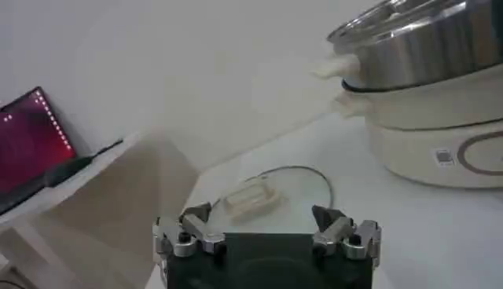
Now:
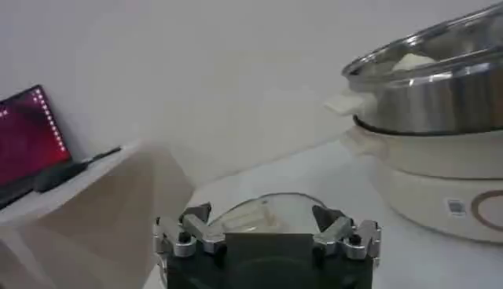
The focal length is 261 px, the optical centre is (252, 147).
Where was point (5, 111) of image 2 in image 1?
[10, 116]
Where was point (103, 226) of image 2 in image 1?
[115, 218]
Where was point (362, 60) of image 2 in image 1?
[348, 25]
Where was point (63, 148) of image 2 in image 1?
[68, 146]
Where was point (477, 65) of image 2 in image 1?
[455, 6]
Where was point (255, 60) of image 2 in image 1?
[245, 39]
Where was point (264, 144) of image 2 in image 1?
[263, 124]
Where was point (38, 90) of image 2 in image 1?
[38, 92]
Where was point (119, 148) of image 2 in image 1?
[122, 140]
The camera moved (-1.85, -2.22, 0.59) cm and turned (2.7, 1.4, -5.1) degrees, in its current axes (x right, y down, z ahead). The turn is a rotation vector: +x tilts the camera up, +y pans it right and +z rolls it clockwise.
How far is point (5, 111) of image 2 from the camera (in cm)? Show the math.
Same point in image 1: (10, 116)
Lens distortion: small
Corrected for the turn = (10, 116) rotated by (-2.7, -1.4, 5.1) degrees = (3, 106)
Shift in y = 106 − 111 = -5 px, too small to triangulate
Depth ≈ 81.8 cm
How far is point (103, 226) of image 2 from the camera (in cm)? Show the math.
Same point in image 1: (115, 218)
Lens distortion: small
Corrected for the turn = (115, 218) rotated by (-2.7, -1.4, 5.1) degrees = (98, 219)
Shift in y = 219 − 226 = -7 px, too small to triangulate
Depth ≈ 90.8 cm
